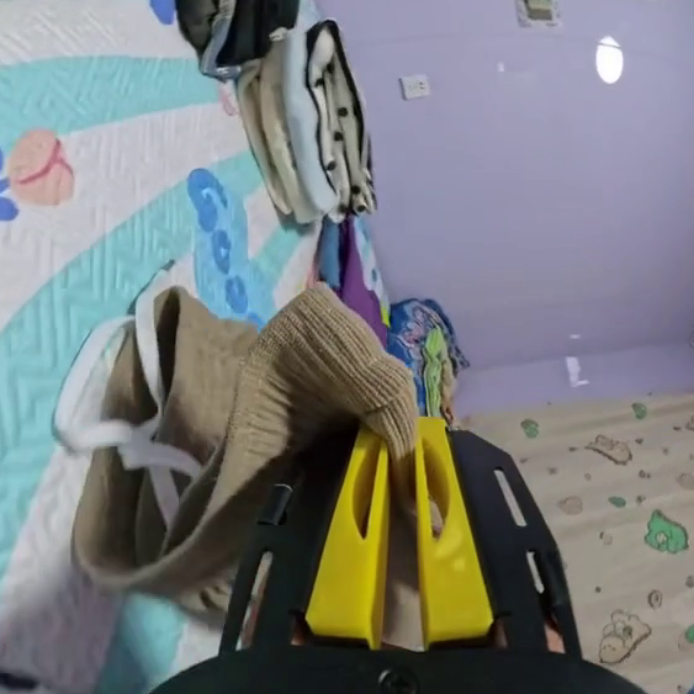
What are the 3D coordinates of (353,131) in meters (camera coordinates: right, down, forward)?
(-0.003, -0.366, 0.539)

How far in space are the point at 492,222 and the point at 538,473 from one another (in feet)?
4.235

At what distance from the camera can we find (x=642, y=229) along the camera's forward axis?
1451 mm

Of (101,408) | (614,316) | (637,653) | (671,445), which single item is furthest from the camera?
(614,316)

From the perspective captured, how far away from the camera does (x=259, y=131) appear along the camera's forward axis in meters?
0.501

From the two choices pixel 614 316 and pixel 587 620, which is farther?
pixel 614 316

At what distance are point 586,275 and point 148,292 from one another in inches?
83.98

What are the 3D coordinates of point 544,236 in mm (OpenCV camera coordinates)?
(1003, -630, 1609)

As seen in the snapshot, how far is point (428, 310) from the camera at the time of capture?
6.053 feet

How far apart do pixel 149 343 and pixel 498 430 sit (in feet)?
6.005

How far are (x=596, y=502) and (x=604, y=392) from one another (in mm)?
803

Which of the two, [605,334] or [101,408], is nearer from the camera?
[101,408]

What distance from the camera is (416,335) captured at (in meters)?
1.683

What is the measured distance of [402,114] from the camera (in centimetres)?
134.4

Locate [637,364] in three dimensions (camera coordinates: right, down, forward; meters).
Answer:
(1.947, 0.027, 1.807)

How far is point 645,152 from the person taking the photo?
1.199 meters

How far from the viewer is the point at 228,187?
429 millimetres

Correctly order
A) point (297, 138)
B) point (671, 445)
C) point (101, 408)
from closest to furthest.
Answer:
point (101, 408), point (297, 138), point (671, 445)

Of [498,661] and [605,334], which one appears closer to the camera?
[498,661]

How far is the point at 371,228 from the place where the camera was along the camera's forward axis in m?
1.675

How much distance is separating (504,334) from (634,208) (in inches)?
42.97

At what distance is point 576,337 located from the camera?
1964mm

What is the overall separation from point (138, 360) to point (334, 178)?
0.488m
